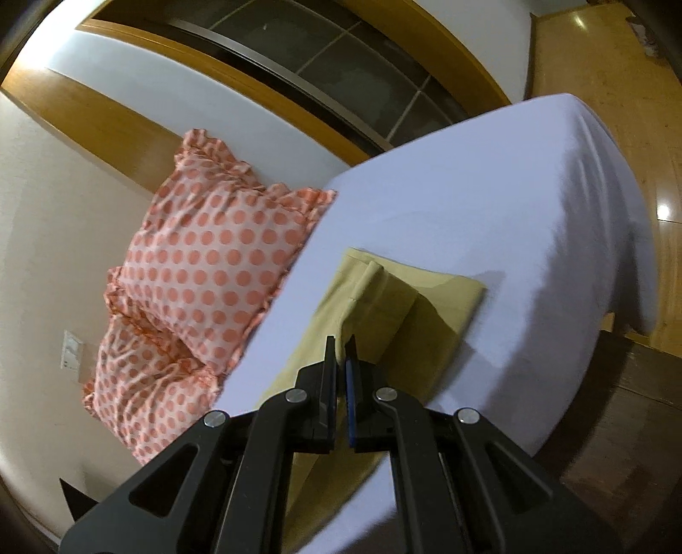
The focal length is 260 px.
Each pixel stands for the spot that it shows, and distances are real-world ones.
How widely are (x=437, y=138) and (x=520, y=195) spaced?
17.1 centimetres

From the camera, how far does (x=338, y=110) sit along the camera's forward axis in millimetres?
951

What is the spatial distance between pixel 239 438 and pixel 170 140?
2.416 feet

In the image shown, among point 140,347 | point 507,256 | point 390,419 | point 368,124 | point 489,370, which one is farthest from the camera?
point 368,124

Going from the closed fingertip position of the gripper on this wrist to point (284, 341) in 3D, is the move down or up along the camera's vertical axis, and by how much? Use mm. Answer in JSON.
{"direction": "down", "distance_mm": 42}

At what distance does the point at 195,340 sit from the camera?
0.461 m

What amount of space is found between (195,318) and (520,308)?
1.642ft

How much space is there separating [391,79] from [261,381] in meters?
1.393

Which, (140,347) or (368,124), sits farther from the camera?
(368,124)

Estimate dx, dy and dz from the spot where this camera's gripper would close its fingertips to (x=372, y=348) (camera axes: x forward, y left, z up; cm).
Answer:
(1.2, -1.7, -0.3)

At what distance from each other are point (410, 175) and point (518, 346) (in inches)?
8.80

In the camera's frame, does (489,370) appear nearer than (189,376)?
Yes

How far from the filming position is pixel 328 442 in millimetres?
65

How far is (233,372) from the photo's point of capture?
0.459 meters

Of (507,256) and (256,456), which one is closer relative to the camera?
(256,456)

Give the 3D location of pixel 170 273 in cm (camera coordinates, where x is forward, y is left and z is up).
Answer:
(44.0, 33.5, 0.8)

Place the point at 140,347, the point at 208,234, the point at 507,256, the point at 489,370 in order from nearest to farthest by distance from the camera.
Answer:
the point at 489,370 → the point at 507,256 → the point at 208,234 → the point at 140,347

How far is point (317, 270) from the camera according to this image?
1.147 feet

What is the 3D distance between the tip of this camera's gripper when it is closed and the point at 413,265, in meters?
0.088

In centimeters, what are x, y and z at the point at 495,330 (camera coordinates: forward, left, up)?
(10.5, -7.3, -2.5)

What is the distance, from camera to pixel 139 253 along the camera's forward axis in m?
0.458

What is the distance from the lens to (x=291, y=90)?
0.884m

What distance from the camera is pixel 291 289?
0.407m

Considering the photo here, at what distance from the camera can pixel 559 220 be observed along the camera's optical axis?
0.319 feet

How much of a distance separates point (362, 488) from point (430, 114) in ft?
4.952

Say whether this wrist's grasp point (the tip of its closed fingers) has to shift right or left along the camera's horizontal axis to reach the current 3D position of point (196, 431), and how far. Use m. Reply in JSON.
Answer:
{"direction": "left", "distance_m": 0.042}

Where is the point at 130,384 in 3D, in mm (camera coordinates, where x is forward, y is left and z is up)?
(482, 552, -281)
